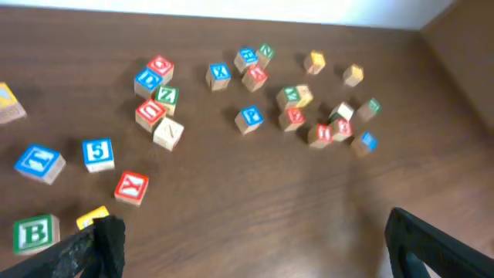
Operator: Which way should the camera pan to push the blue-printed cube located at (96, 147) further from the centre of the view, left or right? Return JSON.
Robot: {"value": "right"}
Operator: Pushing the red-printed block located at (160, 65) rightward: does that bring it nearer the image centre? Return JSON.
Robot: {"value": "yes"}
